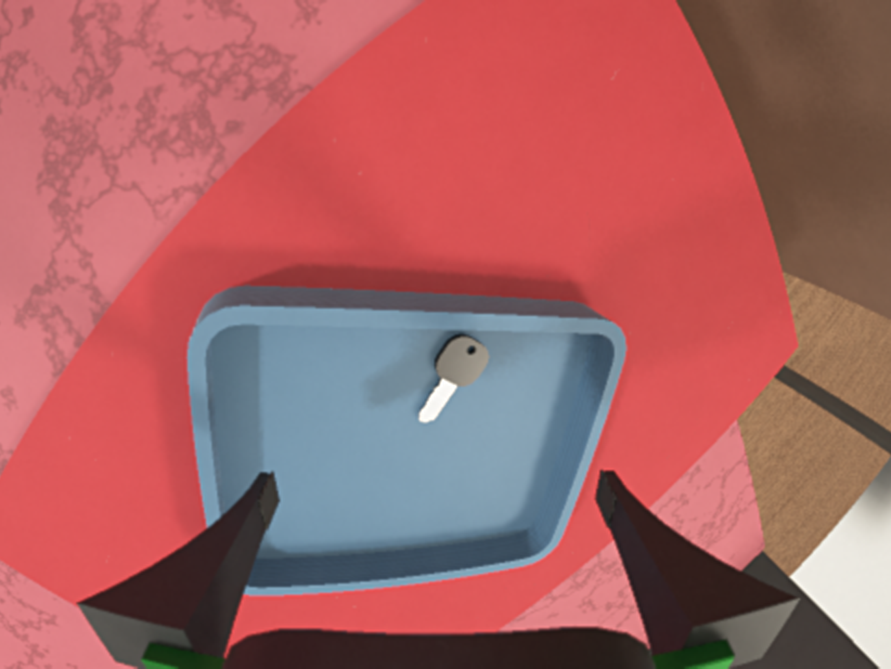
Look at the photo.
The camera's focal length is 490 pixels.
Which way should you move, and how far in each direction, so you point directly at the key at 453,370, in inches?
Right 0.3 inches; up 0.7 inches
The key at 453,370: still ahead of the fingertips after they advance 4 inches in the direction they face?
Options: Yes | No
No
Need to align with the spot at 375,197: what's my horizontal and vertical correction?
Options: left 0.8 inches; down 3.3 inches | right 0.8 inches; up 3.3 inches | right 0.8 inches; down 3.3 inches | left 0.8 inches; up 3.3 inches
left 0.8 inches; up 3.3 inches
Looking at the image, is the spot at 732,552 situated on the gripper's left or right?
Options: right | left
right
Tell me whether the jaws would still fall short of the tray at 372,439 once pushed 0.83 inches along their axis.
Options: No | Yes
Yes
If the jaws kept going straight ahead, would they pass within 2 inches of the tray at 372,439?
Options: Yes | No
Yes
